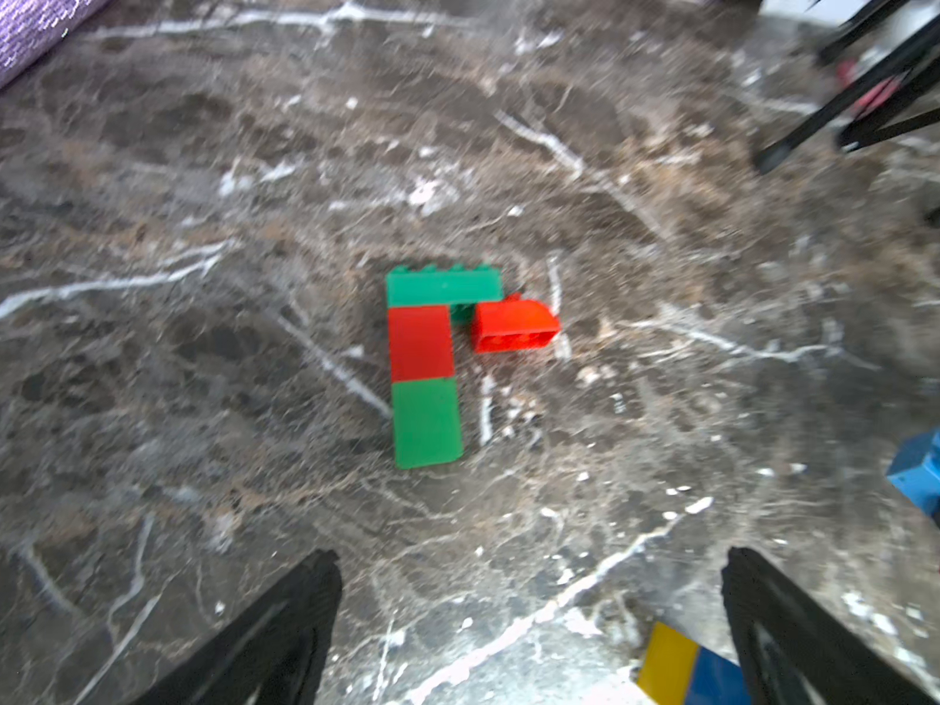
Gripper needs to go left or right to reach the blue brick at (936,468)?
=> right
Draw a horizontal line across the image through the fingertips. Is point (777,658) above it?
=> no
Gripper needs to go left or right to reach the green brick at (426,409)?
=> left
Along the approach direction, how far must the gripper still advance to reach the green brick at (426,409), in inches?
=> ~3.9 inches
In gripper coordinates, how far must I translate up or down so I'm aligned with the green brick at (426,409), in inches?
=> down: 1.2 inches
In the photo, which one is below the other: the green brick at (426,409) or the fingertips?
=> the fingertips
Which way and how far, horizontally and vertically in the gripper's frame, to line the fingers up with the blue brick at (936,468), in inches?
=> right: 7.4 inches; down: 1.6 inches
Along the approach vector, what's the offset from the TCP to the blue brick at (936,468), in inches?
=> ~2.9 inches
